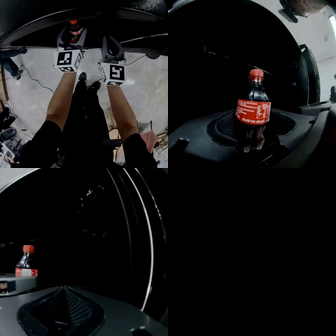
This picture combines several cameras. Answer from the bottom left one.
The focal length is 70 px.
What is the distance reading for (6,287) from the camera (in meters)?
0.07

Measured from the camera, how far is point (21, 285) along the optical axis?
102 millimetres

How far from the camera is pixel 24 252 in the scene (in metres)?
0.15

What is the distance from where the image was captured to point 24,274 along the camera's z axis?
0.13m

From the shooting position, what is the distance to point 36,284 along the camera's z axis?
13.8cm

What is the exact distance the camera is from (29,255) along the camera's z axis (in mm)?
157

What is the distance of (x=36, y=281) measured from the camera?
0.14 meters
